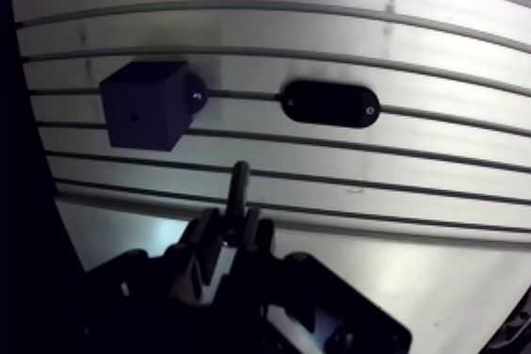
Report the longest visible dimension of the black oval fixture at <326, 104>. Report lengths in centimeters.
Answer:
10.3 centimeters
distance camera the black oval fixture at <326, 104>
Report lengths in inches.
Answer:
14.3 inches
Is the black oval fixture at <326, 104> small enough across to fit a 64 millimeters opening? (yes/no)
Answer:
yes
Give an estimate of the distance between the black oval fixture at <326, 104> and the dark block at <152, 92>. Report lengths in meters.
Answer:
0.173 meters
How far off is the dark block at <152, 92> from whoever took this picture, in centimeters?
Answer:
31.2 centimeters
